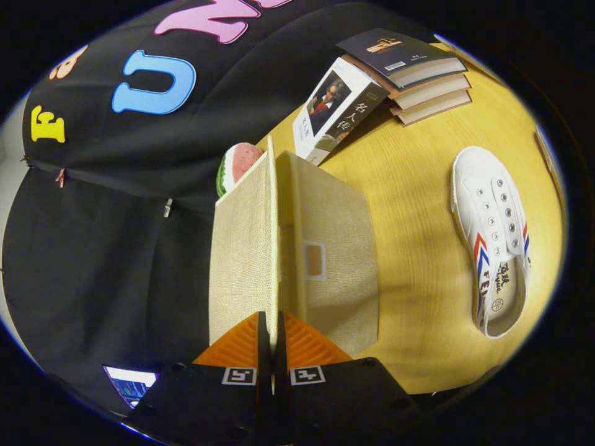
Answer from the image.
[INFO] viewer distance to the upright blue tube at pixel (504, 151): Not in frame
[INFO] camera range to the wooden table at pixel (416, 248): 26 cm
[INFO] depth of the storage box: 21 cm
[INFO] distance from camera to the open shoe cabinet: No open shoe cabinet in this image
